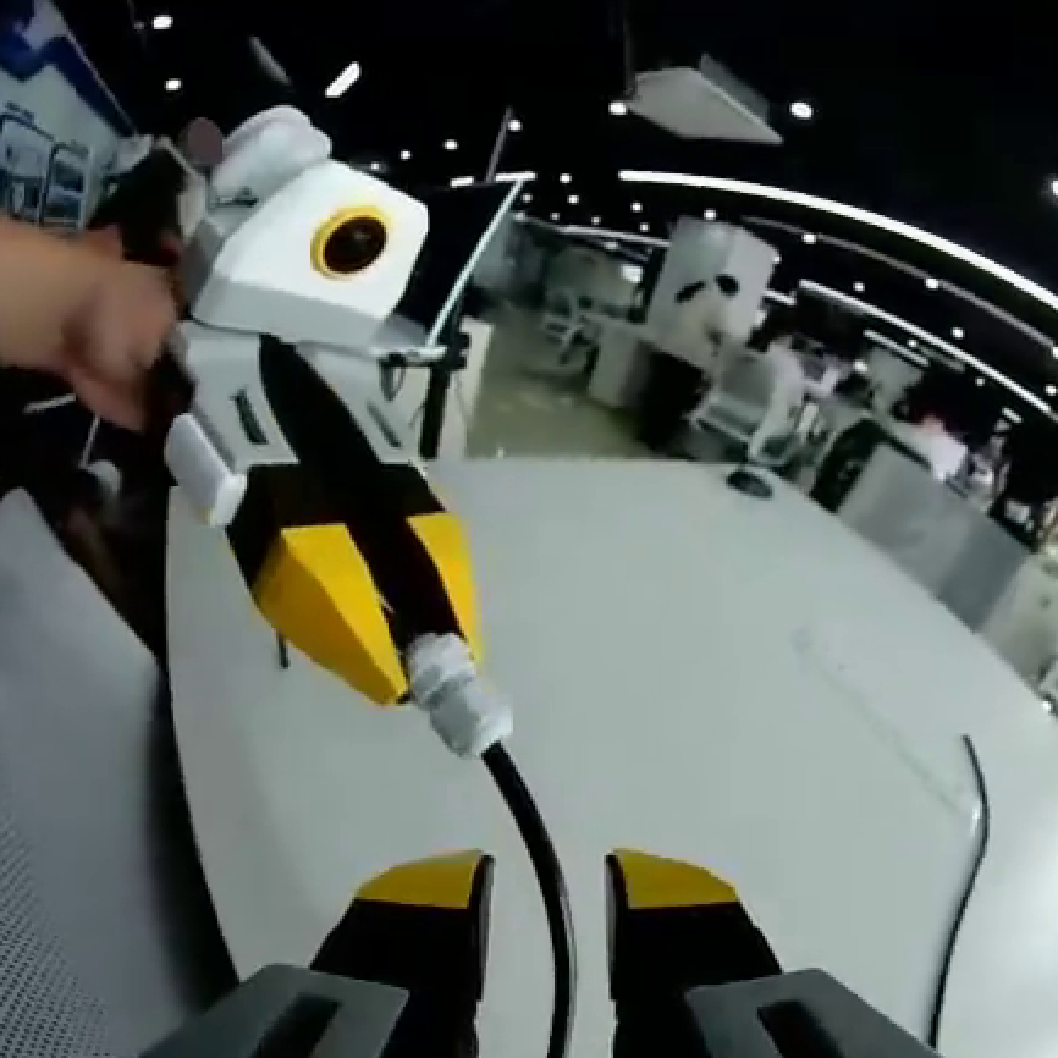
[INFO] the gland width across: 1.6 cm
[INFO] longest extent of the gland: 3.0 cm
